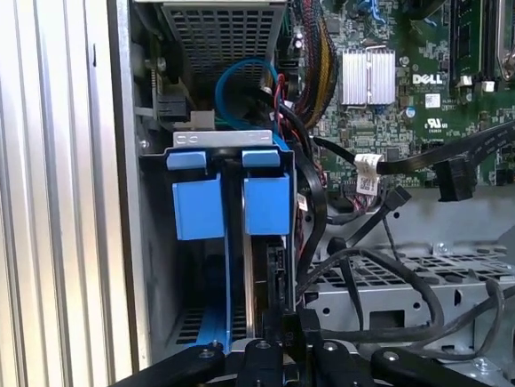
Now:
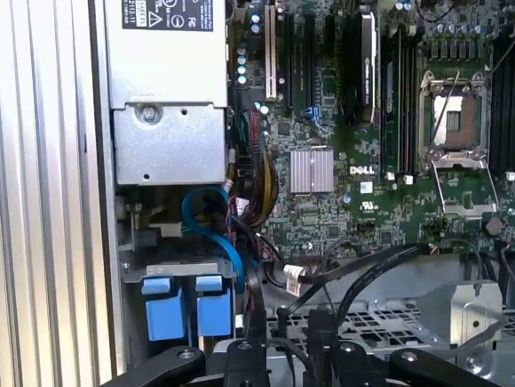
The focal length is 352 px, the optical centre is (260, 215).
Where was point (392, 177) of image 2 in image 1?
[468, 82]
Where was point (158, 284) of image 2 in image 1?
[190, 155]
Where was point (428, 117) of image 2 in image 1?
[510, 12]
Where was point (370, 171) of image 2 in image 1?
[438, 80]
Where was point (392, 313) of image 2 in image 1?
[463, 257]
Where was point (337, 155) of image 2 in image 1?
[398, 59]
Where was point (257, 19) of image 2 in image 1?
out of view
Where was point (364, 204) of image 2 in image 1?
[430, 121]
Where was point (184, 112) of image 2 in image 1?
out of view
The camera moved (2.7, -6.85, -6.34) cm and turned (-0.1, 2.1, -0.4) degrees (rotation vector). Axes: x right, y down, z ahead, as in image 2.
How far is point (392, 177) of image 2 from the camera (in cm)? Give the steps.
Same point in image 1: (468, 82)
Lens distortion: small
Without the rotation = (468, 82) rotated by (0.1, -2.1, 0.4) degrees = (452, 85)
Parallax in y = 85 - 177 = -92 px
Pixels from centre = 85 - 215 = -130 px
Depth = (focal length * move down - pixels from centre * move ahead) / parallax = (352 * (-6.85) - (-130) * (-6.34)) / (-92) = (-2411.2 - 824.2) / (-92) = -3235.4 / (-92) = 35.2 cm
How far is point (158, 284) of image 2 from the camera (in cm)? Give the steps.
Same point in image 1: (190, 155)
Lens distortion: small
Without the rotation = (190, 155) rotated by (0.1, -2.1, 0.4) degrees = (177, 153)
Parallax in y = 153 - 284 = -131 px
Pixels from centre = 153 - 215 = -62 px
Depth = (focal length * move down - pixels from centre * move ahead) / parallax = (352 * (-6.85) - (-62) * (-6.34)) / (-131) = (-2411.2 - 393.08) / (-131) = -2804.28 / (-131) = 21.4 cm
